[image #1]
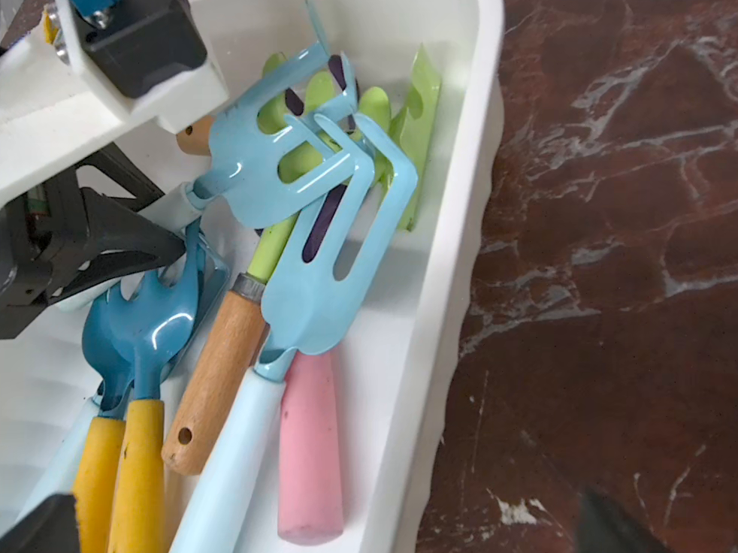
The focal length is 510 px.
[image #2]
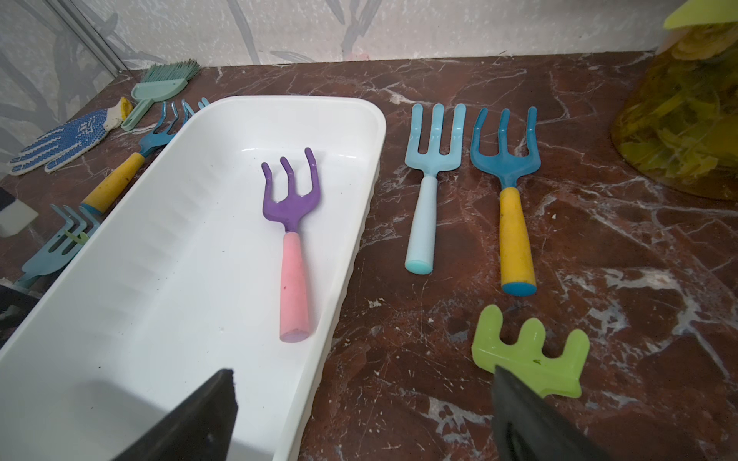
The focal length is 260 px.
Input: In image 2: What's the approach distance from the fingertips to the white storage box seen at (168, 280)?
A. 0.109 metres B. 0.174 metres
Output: B
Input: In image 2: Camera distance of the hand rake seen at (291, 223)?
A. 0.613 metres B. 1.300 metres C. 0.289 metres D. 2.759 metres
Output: C
